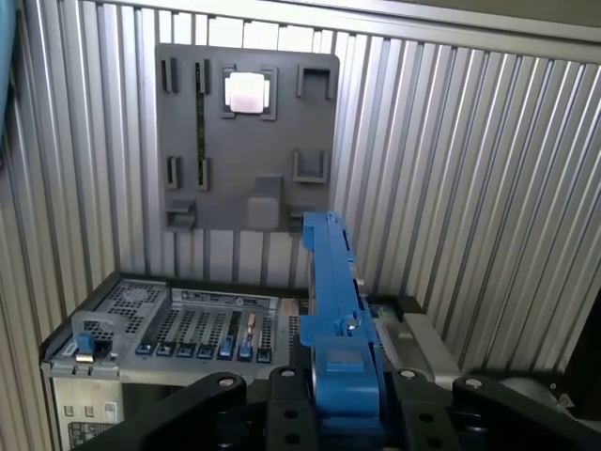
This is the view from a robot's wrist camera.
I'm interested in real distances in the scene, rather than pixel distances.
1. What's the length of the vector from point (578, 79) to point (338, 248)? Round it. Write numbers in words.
Seventeen inches
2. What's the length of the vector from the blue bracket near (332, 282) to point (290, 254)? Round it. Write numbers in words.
Thirteen inches
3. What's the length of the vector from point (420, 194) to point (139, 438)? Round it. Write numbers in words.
Eighteen inches
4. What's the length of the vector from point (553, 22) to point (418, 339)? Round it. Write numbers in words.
Sixteen inches
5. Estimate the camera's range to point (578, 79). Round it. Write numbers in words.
Eighteen inches
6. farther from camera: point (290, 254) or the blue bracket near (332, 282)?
Point (290, 254)
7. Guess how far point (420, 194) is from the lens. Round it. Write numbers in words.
Nineteen inches
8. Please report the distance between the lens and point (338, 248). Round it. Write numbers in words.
Nine inches
